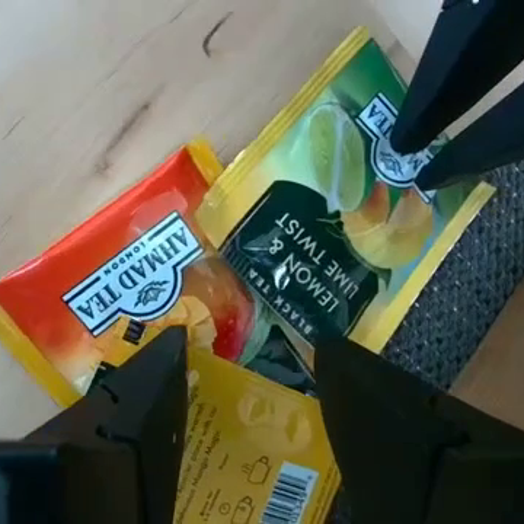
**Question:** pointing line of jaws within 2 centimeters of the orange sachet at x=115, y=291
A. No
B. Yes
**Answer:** A.

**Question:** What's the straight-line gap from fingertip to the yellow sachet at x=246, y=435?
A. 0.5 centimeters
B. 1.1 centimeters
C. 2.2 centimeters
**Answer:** C.

